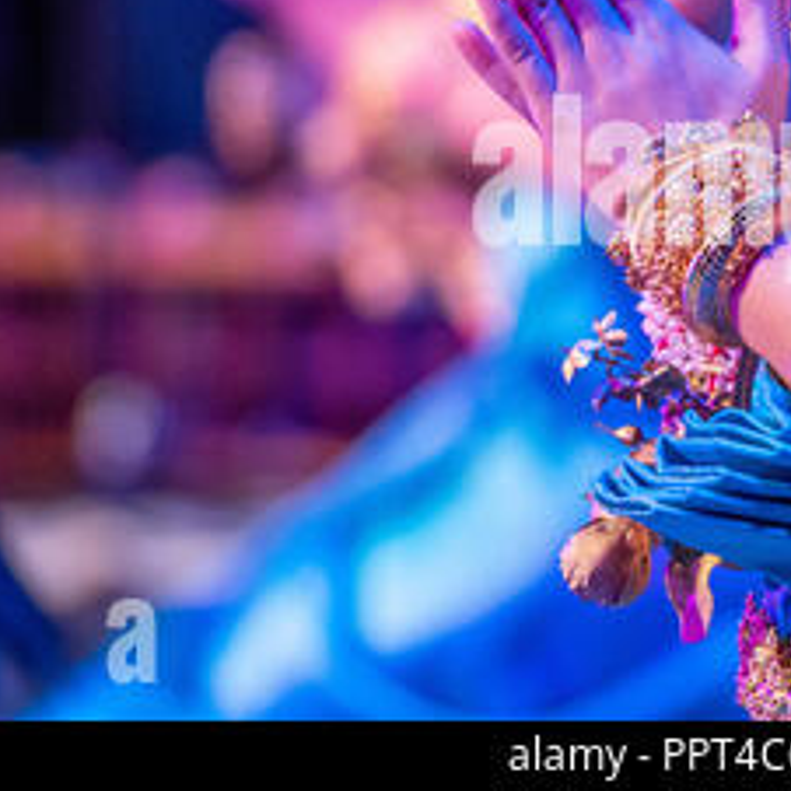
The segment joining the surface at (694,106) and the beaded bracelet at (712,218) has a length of 1.8 in.
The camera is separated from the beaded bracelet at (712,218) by 31.0 in.
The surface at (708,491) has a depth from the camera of 33.2 in.
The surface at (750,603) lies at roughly 35.9 in from the camera.
